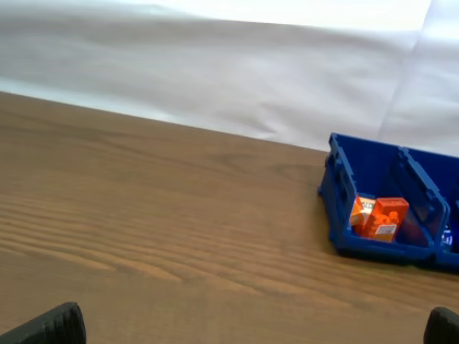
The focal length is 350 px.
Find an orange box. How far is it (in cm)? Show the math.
Location: (387, 217)
Edge pixels: (376, 239), (395, 197)
Apparent size = √((395 − 376)² + (239 − 197)²) = 46 px
Physical size ≈ 5.0 cm
Distance = focal length × physical size / apparent size = 350 × 5.0 / 46 = 38.0 cm
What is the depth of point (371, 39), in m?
0.511
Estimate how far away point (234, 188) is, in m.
0.475
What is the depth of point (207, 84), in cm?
56.9
